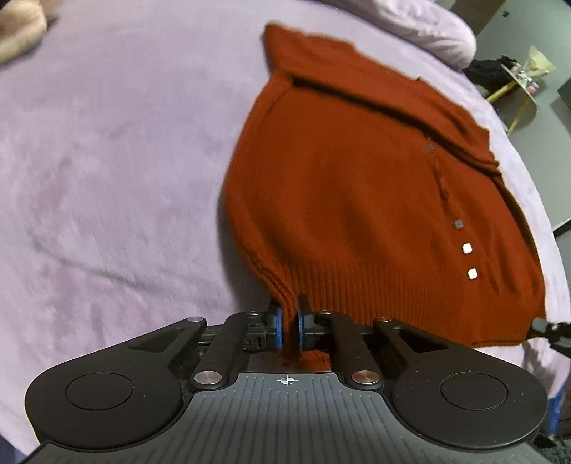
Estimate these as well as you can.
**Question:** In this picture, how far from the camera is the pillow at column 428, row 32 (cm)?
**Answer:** I'd say 63.3 cm.

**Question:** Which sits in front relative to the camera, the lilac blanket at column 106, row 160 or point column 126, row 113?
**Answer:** The lilac blanket at column 106, row 160 is nearer the lens.

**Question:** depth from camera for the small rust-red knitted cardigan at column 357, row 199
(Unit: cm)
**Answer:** About 19.9 cm.

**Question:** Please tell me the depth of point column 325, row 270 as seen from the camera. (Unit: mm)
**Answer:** Roughly 163 mm from the viewpoint.

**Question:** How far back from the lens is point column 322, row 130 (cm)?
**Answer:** Point column 322, row 130 sits about 23.5 cm away.

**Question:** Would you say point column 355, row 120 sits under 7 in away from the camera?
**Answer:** No.

